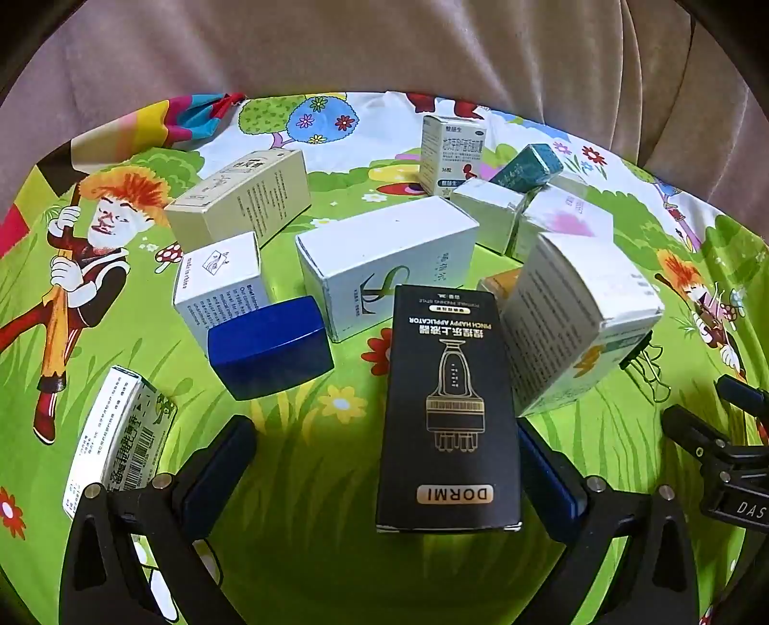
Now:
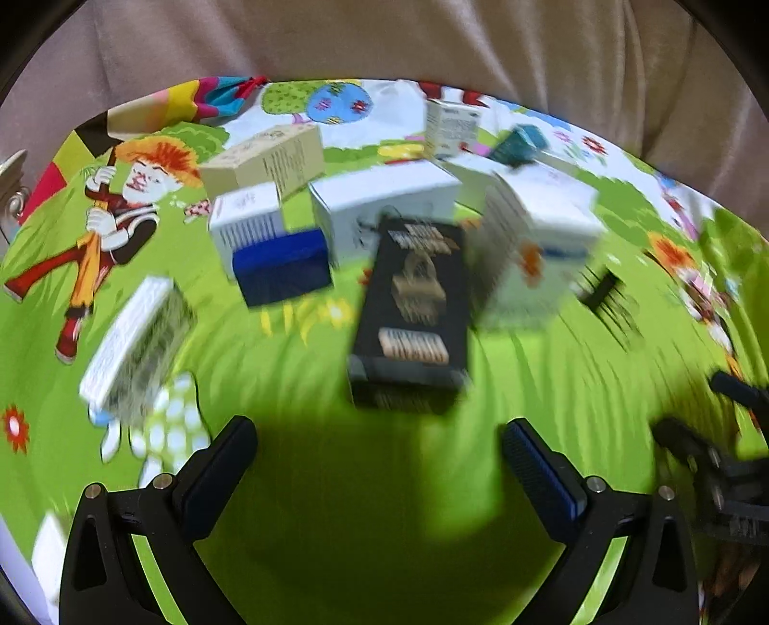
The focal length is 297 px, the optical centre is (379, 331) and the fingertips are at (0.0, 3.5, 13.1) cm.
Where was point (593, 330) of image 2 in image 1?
[621, 387]
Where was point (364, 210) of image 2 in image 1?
[366, 272]
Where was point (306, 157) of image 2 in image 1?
[288, 189]
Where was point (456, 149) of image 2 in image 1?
[460, 173]
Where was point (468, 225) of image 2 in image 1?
[497, 288]
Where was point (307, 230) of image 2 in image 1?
[296, 298]
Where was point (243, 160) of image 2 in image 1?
[215, 201]
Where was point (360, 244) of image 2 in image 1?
[364, 312]
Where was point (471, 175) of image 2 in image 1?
[483, 208]
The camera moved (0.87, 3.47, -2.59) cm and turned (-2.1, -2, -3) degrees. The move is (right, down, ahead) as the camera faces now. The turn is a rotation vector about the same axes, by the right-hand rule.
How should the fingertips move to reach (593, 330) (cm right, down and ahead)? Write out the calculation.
Match in image 1: (621, 387)
Lens distortion: too large to triangulate
Depth ≈ 14.4 cm
Right of the camera ≈ 12.8 cm
Down from the camera ≈ -0.1 cm
From the fingertips = (right, down, depth) - fingertips = (12.8, -0.1, 14.4) - (0.0, 3.5, 13.1) = (12.8, -3.6, 1.3) cm
Would closing now pinch that exact spot? no
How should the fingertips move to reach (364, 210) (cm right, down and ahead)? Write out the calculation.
Match in image 1: (366, 272)
Lens distortion: too large to triangulate
Depth ≈ 14.5 cm
Right of the camera ≈ -0.8 cm
Down from the camera ≈ -6.3 cm
From the fingertips = (right, down, depth) - fingertips = (-0.8, -6.3, 14.5) - (0.0, 3.5, 13.1) = (-0.8, -9.8, 1.4) cm
Would closing now pinch that exact spot? no
